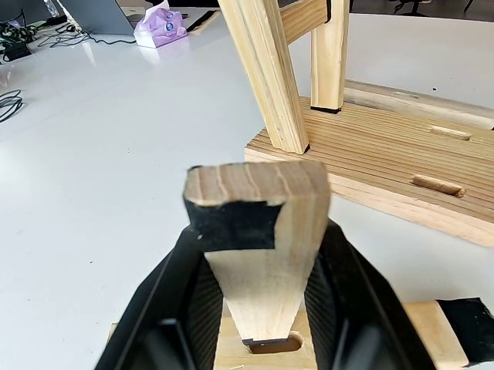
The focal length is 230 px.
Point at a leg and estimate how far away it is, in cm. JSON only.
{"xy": [255, 23], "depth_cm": 15.1}
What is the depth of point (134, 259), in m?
0.20
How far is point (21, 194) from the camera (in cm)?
28.0
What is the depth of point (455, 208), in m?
0.18
